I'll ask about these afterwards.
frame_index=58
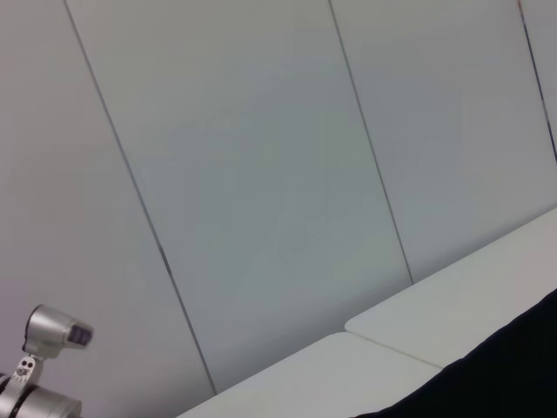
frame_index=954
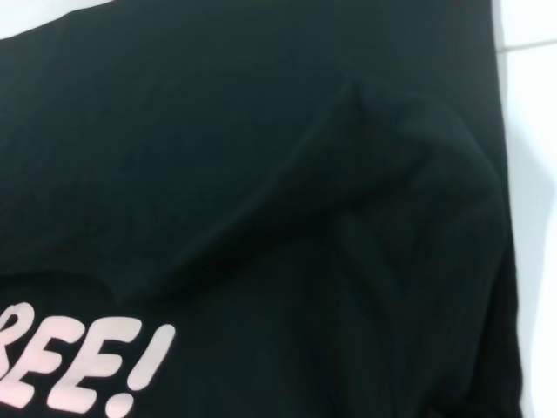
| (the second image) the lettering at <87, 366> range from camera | 0.284 meters |
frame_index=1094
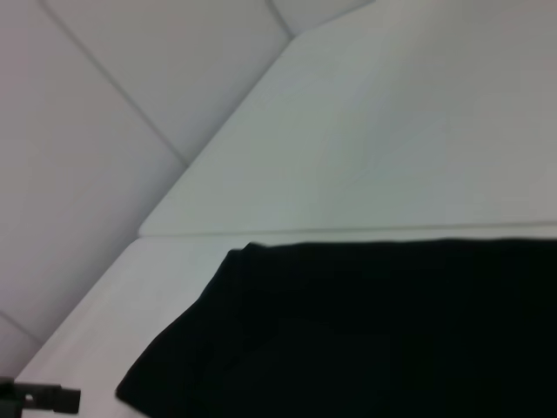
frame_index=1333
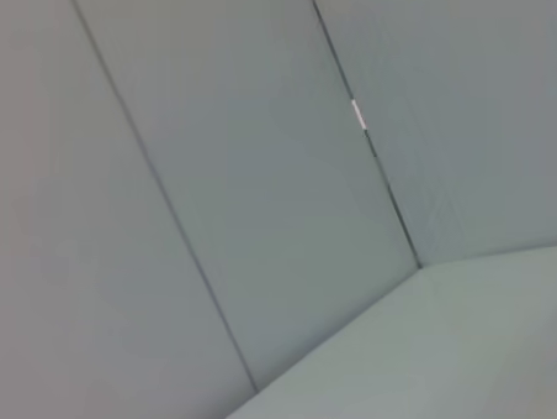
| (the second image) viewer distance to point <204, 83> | 0.395 meters |
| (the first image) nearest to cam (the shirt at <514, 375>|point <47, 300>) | the shirt at <514, 375> |
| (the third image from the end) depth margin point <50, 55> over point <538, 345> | 0.315 meters |
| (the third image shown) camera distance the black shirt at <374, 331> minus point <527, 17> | -0.231 meters |
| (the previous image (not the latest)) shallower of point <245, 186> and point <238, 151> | point <245, 186> |
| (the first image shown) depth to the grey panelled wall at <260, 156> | 0.850 meters |
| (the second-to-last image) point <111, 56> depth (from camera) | 0.923 meters |
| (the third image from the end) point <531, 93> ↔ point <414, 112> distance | 0.061 meters |
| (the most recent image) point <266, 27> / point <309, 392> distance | 0.578 meters |
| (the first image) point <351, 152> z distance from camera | 0.914 meters |
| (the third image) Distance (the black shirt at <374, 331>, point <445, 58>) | 0.426 meters |
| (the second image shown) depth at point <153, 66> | 0.436 meters |
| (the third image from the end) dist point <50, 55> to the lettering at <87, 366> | 0.358 meters |
